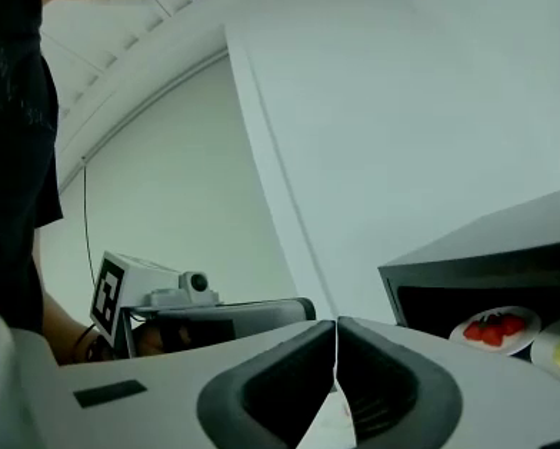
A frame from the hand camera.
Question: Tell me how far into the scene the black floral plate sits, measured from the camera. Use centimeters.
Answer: This photo doesn't show any black floral plate.

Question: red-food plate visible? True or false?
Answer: true

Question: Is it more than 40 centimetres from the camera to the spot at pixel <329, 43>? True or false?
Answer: true

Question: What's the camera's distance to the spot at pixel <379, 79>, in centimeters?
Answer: 73.1 centimetres

